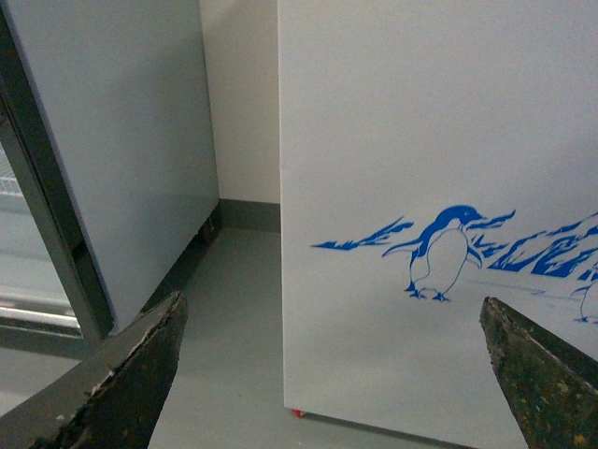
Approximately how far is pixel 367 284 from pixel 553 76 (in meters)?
0.27

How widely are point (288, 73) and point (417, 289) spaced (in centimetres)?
27.5

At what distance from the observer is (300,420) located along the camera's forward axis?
65.0 cm

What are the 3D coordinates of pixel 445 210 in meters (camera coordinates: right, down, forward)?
(0.148, -0.020, 0.374)

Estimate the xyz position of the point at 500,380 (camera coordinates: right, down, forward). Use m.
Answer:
(0.050, 0.037, 0.092)

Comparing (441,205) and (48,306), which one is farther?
(48,306)

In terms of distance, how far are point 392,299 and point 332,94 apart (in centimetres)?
24.9

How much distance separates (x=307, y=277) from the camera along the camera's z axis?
461mm

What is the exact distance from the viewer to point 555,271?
1.258 ft

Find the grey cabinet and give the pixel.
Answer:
(122, 140)

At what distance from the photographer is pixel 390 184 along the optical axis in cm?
37.5

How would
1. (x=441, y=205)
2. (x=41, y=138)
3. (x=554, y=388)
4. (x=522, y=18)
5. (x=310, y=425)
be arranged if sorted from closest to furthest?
(x=554, y=388) < (x=522, y=18) < (x=441, y=205) < (x=41, y=138) < (x=310, y=425)

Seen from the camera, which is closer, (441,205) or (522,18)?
(522,18)

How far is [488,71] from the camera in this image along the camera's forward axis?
11.81 inches

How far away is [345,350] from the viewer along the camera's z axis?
1.673 feet

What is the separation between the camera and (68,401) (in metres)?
0.06

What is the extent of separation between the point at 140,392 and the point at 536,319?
1.514 feet

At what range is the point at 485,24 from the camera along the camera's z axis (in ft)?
0.93

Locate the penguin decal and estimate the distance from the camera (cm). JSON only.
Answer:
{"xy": [444, 253], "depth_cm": 40.1}
